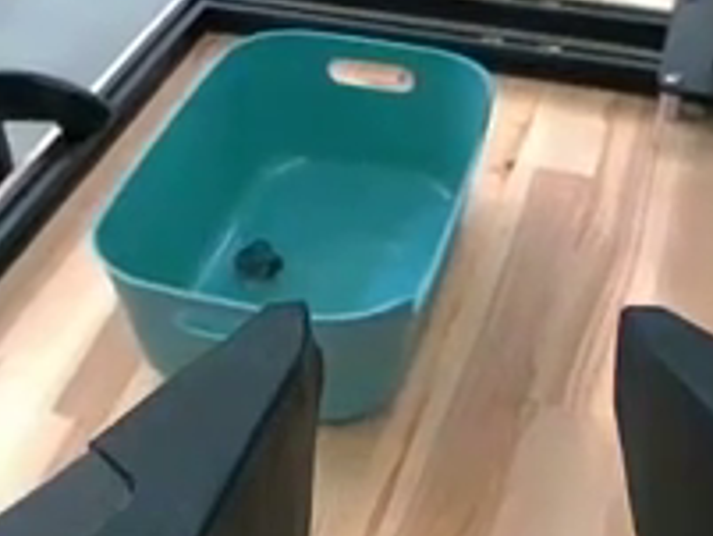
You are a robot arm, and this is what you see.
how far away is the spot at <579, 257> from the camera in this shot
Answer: About 59.4 cm
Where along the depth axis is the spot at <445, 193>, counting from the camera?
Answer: About 62.1 cm
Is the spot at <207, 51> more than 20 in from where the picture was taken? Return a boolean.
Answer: True
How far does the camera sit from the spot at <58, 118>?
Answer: About 65.9 cm
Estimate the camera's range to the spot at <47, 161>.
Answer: About 64.7 cm
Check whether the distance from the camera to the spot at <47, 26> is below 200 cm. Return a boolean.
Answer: False
